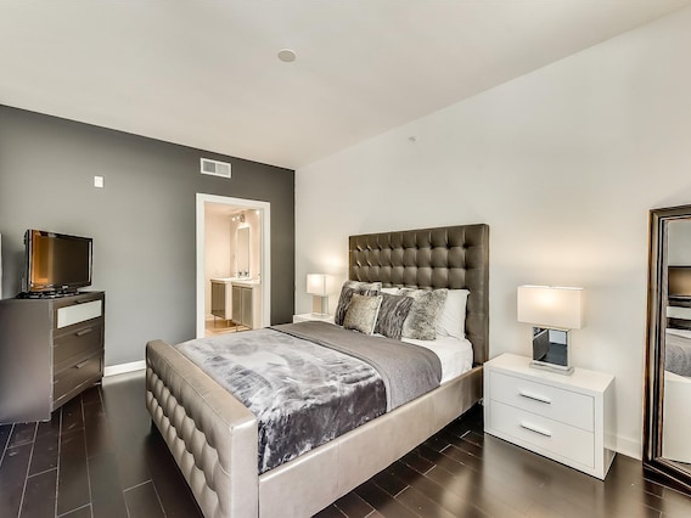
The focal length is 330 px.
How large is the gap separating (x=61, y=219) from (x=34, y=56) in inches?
62.9

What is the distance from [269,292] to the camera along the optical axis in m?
4.91

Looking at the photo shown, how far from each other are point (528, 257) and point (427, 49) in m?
1.73

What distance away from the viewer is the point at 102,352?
3.27m

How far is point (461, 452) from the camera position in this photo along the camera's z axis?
2.25 m

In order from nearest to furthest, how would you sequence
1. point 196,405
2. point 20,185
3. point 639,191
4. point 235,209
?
point 196,405 < point 639,191 < point 20,185 < point 235,209

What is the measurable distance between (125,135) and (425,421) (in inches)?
163

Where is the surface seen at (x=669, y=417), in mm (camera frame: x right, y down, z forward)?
(1899, 933, 2041)

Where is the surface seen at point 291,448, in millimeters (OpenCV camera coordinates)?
(-256, 880, 1526)

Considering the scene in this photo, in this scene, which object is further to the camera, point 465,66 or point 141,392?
point 141,392

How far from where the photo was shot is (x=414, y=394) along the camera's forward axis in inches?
85.1

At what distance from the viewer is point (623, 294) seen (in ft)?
7.46

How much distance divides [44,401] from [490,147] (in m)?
4.19

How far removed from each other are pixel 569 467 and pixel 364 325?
1.64m

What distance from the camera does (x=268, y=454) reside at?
145 cm

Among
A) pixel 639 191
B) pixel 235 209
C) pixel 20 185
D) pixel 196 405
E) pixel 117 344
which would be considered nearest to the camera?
pixel 196 405

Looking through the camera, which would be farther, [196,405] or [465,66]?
[465,66]

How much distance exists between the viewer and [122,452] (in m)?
2.10

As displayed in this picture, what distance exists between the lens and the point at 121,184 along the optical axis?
3.59 meters

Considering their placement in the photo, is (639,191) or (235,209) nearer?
(639,191)

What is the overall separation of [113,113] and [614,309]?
178 inches

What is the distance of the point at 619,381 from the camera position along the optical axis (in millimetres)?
2298

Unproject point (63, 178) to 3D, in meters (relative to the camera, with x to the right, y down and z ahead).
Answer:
(-2.89, -0.83, 3.24)
